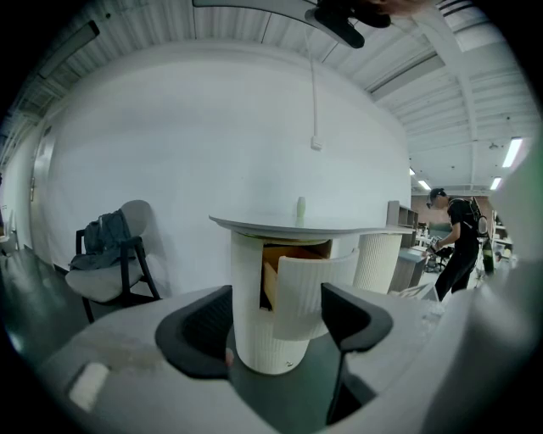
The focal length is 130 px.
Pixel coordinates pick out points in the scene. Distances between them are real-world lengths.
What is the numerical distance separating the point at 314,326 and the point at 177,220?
0.837 m

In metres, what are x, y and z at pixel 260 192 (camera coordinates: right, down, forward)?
(-0.103, -0.178, 0.793)

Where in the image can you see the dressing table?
[297,226]

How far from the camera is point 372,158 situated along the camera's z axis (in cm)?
110.5

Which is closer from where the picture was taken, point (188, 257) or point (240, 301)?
point (240, 301)

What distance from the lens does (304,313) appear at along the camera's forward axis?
0.752 ft

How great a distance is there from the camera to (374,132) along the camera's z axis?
110.3 centimetres

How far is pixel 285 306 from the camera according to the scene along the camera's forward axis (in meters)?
0.231

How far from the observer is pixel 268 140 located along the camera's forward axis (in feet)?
2.534

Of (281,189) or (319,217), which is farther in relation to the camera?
(319,217)

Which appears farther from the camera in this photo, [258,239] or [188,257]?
[188,257]

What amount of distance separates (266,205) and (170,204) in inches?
23.56

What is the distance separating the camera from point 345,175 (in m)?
0.996

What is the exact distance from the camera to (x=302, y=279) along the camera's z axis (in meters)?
0.225

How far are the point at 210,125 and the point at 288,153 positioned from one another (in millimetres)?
552

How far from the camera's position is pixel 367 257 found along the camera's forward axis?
26.48 inches

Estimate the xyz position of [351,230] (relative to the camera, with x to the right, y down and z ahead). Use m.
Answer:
(0.185, 0.023, 0.286)

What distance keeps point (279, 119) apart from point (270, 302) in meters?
1.058
